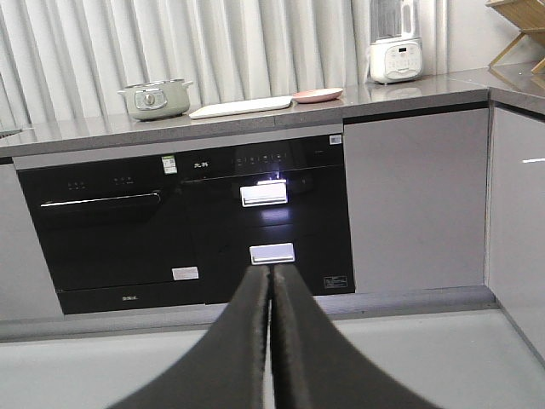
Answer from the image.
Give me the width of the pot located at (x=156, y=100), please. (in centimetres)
13.3 centimetres
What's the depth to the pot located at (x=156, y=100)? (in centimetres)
161.2 centimetres
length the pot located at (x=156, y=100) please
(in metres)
0.239 metres
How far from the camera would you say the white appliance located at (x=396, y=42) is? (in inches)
67.3 inches
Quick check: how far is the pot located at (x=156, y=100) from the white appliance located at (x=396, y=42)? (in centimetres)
98.0 centimetres
